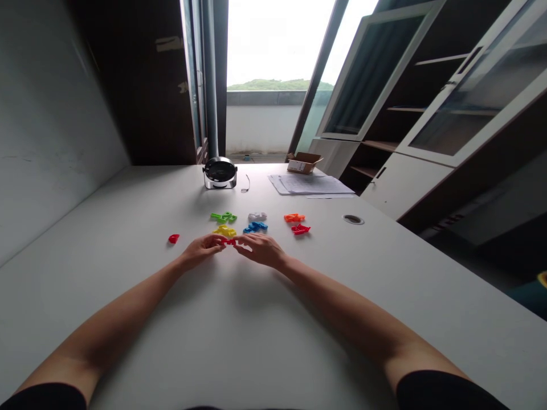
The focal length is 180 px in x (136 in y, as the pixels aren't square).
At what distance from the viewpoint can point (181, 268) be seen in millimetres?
365

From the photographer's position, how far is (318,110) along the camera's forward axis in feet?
6.951

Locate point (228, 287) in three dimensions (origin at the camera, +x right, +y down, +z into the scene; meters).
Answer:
(-0.103, 0.258, 0.409)

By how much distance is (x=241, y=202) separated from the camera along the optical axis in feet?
2.416

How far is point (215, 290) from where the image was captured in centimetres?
39.5

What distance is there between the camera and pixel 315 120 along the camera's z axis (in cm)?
210.0

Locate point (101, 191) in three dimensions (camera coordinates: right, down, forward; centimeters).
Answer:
(-79.8, -8.8, 64.6)

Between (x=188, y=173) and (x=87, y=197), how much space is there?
51.7cm

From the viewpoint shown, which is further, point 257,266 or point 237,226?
point 237,226

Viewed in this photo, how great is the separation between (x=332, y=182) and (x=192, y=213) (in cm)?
73.2

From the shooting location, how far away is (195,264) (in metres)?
0.393

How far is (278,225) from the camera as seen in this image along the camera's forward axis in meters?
0.643

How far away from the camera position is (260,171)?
3.479 ft

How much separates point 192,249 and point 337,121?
220.3 centimetres

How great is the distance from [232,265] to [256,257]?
0.079 m

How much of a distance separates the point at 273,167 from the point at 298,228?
0.671m

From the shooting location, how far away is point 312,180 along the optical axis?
1.019 m

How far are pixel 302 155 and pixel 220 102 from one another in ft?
4.048

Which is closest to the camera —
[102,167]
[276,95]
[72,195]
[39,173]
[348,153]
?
[39,173]

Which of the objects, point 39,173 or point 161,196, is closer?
point 39,173

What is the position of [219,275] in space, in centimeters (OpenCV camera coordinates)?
(-13.3, 23.4, 42.8)

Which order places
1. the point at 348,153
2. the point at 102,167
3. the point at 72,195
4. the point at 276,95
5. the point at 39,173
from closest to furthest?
the point at 39,173
the point at 72,195
the point at 102,167
the point at 348,153
the point at 276,95
